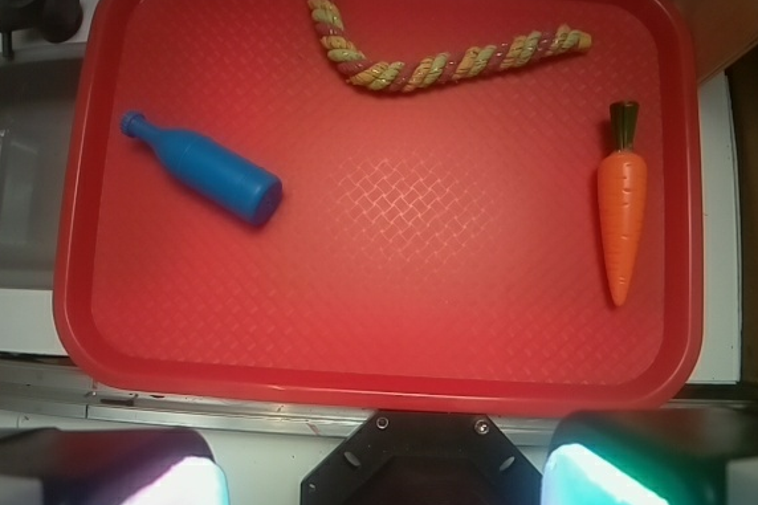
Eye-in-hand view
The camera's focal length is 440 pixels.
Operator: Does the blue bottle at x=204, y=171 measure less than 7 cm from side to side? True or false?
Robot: True
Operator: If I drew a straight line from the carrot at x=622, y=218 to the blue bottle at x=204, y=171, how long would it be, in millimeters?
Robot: 268 mm
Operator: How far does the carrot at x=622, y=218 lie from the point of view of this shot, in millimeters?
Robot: 274 mm
